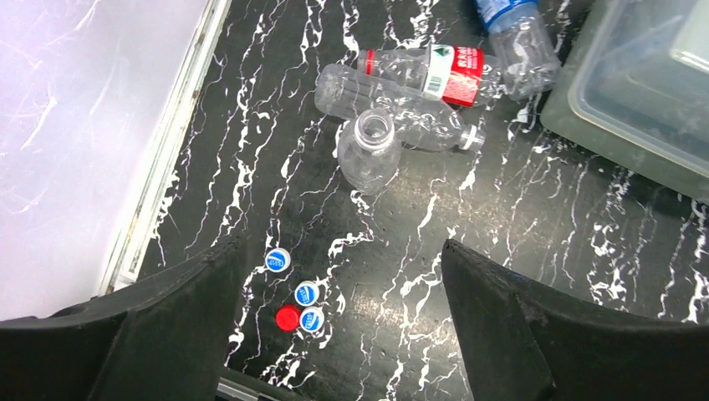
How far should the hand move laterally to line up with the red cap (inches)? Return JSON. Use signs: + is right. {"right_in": -3.0}
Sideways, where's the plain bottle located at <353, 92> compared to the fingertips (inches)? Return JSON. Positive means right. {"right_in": 0.3}
